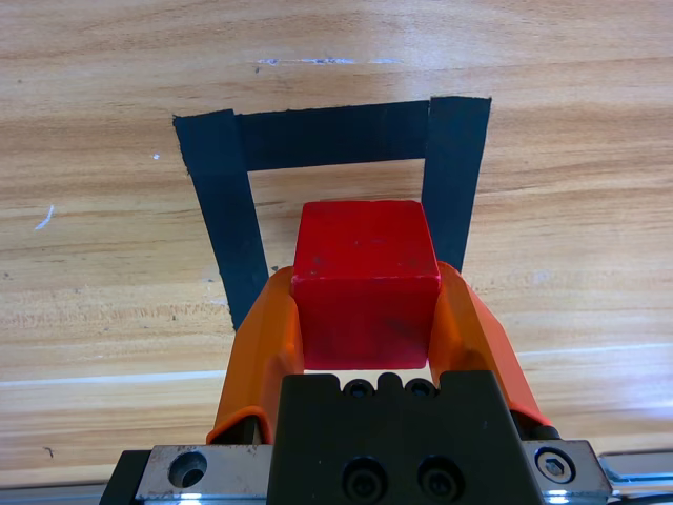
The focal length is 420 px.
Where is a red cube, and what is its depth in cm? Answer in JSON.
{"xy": [365, 281], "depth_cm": 11.1}
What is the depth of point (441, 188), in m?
0.152
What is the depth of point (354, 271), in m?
0.112
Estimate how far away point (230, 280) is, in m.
0.176
